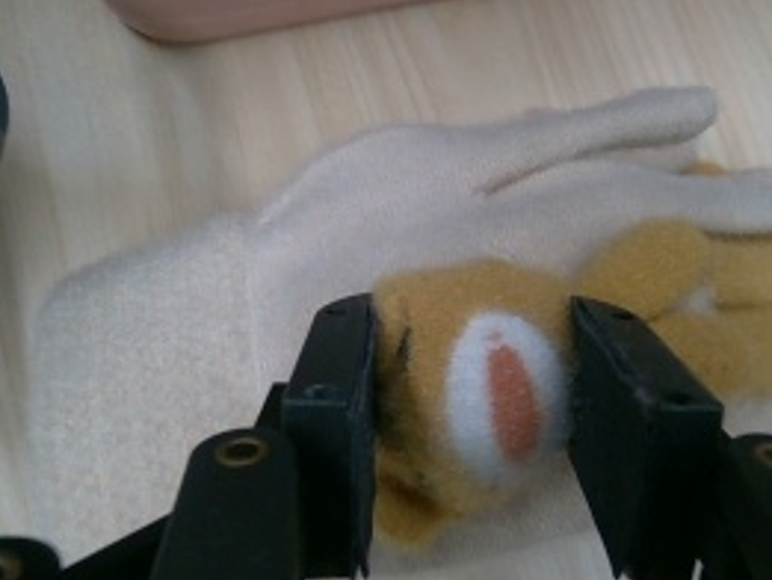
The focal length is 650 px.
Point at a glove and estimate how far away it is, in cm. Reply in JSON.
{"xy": [170, 329], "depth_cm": 10.9}
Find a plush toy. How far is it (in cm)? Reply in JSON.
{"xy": [746, 303], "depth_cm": 10.2}
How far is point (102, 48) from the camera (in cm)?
20.1
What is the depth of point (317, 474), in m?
0.069
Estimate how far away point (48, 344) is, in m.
0.119
